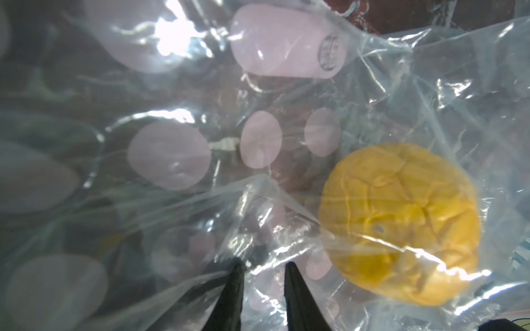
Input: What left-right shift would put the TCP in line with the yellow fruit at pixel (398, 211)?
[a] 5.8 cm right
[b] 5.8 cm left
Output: [a] 5.8 cm right
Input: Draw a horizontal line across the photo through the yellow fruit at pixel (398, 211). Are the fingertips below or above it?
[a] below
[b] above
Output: [a] below
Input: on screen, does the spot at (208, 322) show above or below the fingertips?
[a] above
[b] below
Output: [b] below
